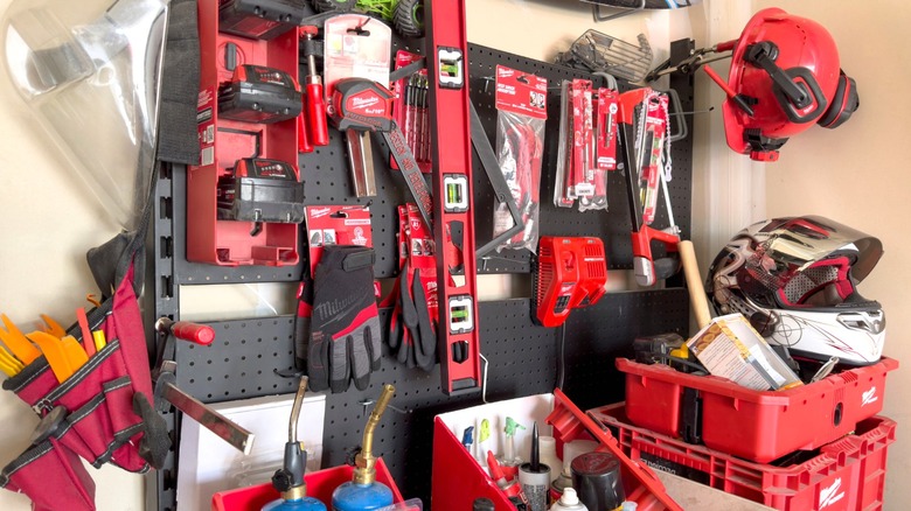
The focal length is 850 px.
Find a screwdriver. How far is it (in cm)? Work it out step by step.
Location: (314, 96)
Edge pixels: (308, 25), (319, 145)
Size in the image = √((319 − 308)² + (145 − 25)²) = 121 px
Actual size ≈ 17.2 cm
Depth = focal length × actual size ÷ size in the image = 850 × 17.2 ÷ 121 = 120.8 cm
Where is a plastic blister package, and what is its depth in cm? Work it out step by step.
Location: (520, 149)
Edge pixels: (520, 72), (520, 247)
Size in the image = 247 − 72 = 175 px
Actual size ≈ 30.6 cm
Depth = focal length × actual size ÷ size in the image = 850 × 30.6 ÷ 175 = 148.6 cm
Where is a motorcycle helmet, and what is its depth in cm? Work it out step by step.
Location: (804, 286)
Edge pixels: (722, 249), (883, 328)
Size in the image = √((883 − 722)² + (328 − 249)²) = 179 px
Actual size ≈ 29.9 cm
Depth = focal length × actual size ÷ size in the image = 850 × 29.9 ÷ 179 = 142.0 cm
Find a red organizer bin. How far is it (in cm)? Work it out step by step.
Location: (757, 410)
Edge pixels: (626, 405), (881, 410)
Size in the image = √((881 − 626)² + (410 − 405)²) = 255 px
Actual size ≈ 37.9 cm
Depth = focal length × actual size ÷ size in the image = 850 × 37.9 ÷ 255 = 126.3 cm
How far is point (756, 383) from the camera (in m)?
1.242
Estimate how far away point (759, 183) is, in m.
1.750
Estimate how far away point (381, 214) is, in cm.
134.2
